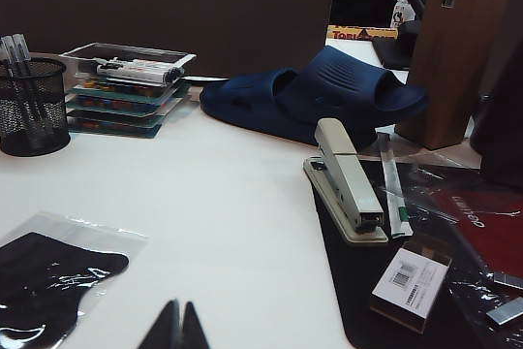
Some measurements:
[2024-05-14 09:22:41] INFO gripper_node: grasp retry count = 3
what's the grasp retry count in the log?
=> 3
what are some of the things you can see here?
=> stapler, blue slides, pen cup, small box, stacked plastic cases
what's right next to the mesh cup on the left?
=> a stack of clear plastic cases
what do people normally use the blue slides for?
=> wearing on their feet
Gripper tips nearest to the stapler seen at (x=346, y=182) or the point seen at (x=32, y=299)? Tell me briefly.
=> the point seen at (x=32, y=299)
